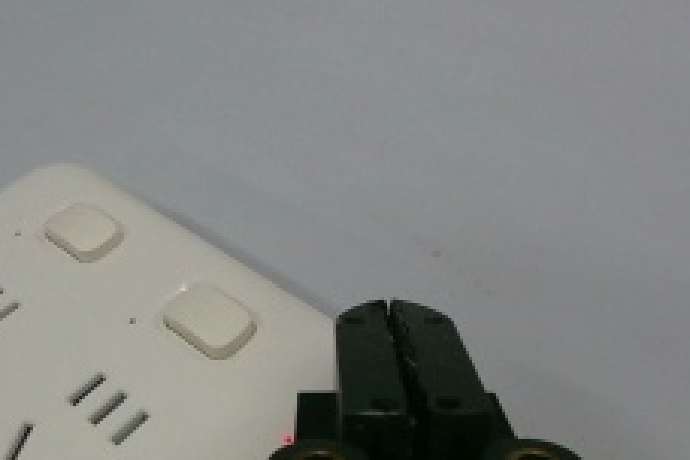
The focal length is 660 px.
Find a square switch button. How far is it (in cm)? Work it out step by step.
Pixel: (210, 319)
Edges: (194, 343), (226, 295)
Apparent size = sqrt((226 - 194)**2 + (343 - 295)**2) = 58 px
True size ~ 1.2 cm
Distance from the camera = focal length * true size / apparent size = 660 * 1.2 / 58 = 13.7 cm
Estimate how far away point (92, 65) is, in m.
0.252
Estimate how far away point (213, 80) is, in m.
0.239
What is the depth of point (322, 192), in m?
0.195
